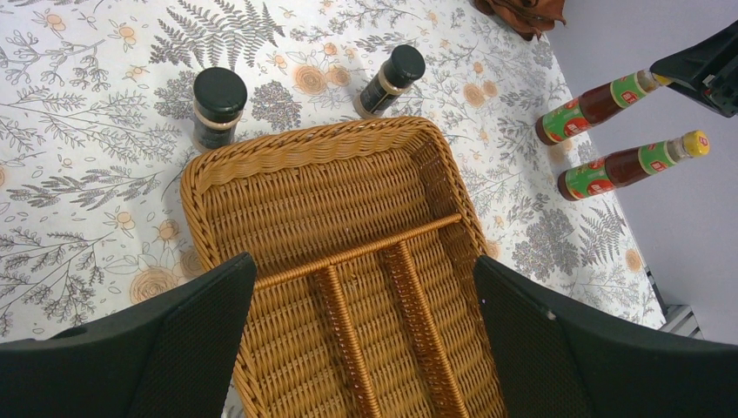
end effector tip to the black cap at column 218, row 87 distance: 226 mm
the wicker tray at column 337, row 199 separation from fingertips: 281 mm
